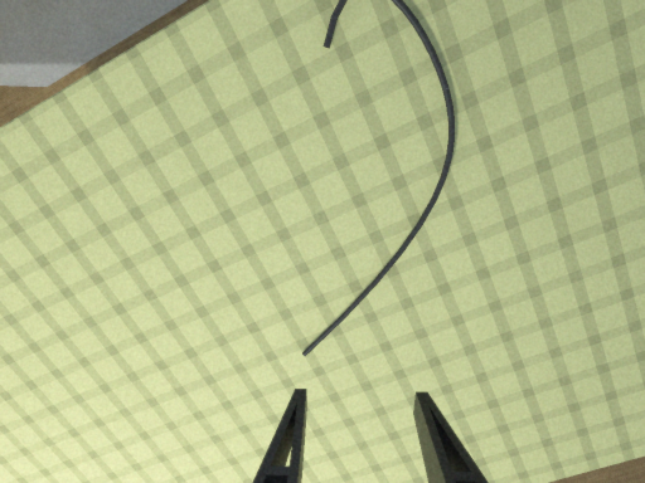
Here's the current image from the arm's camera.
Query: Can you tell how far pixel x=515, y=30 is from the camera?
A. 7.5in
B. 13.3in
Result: B.
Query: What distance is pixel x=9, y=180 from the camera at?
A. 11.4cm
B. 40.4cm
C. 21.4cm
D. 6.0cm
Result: B.
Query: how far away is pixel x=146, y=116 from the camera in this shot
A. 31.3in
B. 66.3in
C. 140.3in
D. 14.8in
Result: D.
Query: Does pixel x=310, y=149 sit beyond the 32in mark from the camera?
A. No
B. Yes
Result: A.
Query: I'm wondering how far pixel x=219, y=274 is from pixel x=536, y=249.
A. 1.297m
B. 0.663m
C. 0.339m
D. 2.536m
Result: C.
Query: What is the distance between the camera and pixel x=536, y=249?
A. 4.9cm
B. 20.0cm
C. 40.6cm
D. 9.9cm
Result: C.
